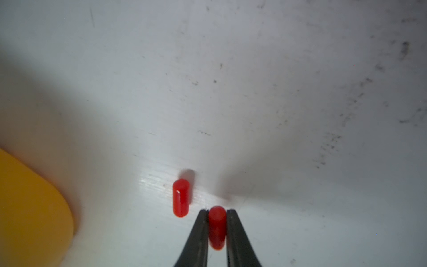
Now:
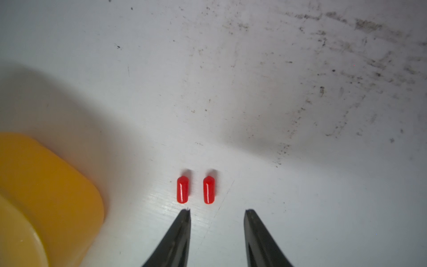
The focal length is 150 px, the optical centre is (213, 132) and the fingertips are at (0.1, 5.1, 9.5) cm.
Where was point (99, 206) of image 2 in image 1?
[66, 214]
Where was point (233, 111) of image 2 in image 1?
[258, 84]
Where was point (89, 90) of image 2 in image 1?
[40, 54]
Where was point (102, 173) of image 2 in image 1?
[70, 173]
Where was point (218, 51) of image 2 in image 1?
out of view
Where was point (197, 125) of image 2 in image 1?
[202, 106]
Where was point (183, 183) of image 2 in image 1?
[181, 190]
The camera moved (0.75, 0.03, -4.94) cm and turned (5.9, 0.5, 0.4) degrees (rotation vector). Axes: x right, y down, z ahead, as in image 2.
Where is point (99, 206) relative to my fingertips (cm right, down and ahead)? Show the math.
In image 1: (66, 214)
Lens distortion: small
With the camera's turn undone = (66, 214) rotated by (-5.9, -0.5, -0.4) degrees = (54, 237)
Shift in x = 54 - 99 = -45 px
Pixels from centre = 54 - 213 = -159 px
Depth = (focal length · move right - pixels from centre · move ahead) / shift = (150 · 0.75 - (-159) · (-4.94)) / (-45) = (112.5 - 785.46) / (-45) = -672.96 / (-45) = 15.0 cm
Right of the camera ≈ -11.5 cm
Down from the camera ≈ 6.8 cm
Offset = (right, down, depth) - fingertips = (-11.5, 6.8, 15.0) - (0.1, 5.1, 9.5) = (-11.6, 1.7, 5.5) cm
Would the fingertips close on that exact spot? no
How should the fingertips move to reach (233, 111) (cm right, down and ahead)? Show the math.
In image 1: (258, 84)
Lens distortion: small
With the camera's turn undone = (258, 84) rotated by (-5.9, -0.5, -0.4) degrees = (255, 100)
Shift in x = 255 - 233 = 22 px
Pixels from centre = 255 - 213 = 42 px
Depth = (focal length · move right - pixels from centre · move ahead) / shift = (150 · 0.75 - 42 · (-4.94)) / 22 = (112.5 - (-207.48)) / 22 = 319.98 / 22 = 14.5 cm
Right of the camera = (x - centre x) · depth / focal length = (233 - 213) · 14.5 / 150 = 1.9 cm
Down from the camera = (y - centre y) · depth / focal length = (111 - 132) · 14.5 / 150 = -2.0 cm
Offset = (right, down, depth) - fingertips = (1.9, -2.0, 14.5) - (0.1, 5.1, 9.5) = (1.8, -7.1, 5.0) cm
Would the fingertips close on that exact spot? no
